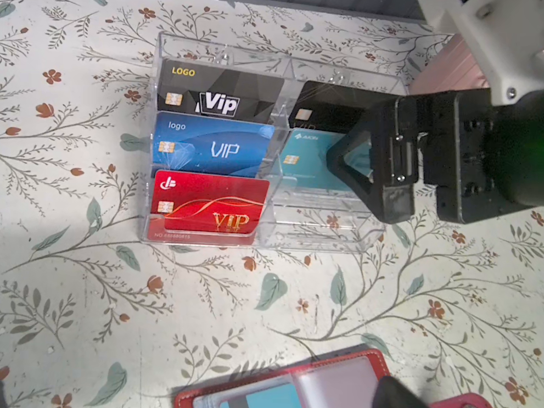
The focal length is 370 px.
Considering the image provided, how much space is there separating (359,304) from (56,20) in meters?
0.378

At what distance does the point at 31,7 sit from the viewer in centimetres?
32.6

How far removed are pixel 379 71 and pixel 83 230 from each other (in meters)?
0.424

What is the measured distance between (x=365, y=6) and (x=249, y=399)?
0.592m

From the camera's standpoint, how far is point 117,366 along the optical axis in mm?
220

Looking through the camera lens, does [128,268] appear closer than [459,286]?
Yes

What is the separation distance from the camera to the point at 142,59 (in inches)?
14.03

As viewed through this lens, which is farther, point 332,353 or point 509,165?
point 332,353

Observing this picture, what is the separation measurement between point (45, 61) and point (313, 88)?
243 mm

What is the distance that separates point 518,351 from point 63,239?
382mm

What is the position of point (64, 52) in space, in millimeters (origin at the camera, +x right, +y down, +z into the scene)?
(-199, -137, 317)

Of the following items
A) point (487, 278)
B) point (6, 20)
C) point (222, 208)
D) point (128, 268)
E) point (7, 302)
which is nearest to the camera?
point (7, 302)

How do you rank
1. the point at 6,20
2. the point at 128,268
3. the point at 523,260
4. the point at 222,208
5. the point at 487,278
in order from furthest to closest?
the point at 523,260 > the point at 487,278 > the point at 6,20 > the point at 222,208 > the point at 128,268

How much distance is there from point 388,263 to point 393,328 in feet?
0.181

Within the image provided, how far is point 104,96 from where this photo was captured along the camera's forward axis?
1.027ft

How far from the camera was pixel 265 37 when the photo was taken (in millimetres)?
461

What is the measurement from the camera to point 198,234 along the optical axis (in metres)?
0.276

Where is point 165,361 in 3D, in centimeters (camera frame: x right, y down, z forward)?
(-7.0, 9.5, 23.5)

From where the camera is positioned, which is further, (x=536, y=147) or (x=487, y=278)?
(x=487, y=278)

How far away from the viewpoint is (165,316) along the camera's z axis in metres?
0.248

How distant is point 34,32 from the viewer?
31.3cm

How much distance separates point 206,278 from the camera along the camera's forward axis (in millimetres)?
275

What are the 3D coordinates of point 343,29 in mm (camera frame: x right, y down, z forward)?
(92, -227, 541)
